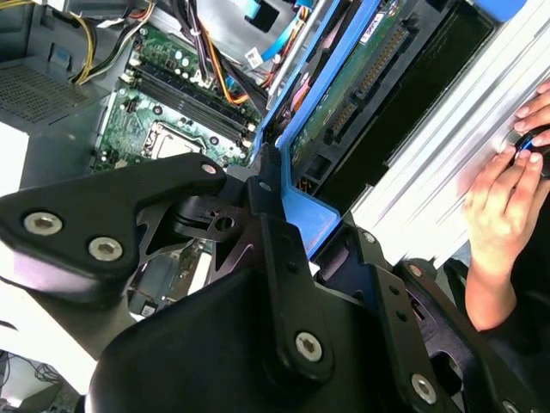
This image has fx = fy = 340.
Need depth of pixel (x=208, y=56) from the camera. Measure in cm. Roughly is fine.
Somewhere near 33 cm.
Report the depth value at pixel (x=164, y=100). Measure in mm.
392 mm from the camera.
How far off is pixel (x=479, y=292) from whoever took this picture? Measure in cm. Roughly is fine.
It's 56 cm away.
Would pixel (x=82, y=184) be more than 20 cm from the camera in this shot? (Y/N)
N
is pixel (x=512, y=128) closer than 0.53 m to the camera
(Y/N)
Y
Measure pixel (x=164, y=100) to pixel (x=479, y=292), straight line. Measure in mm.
approx 563 mm
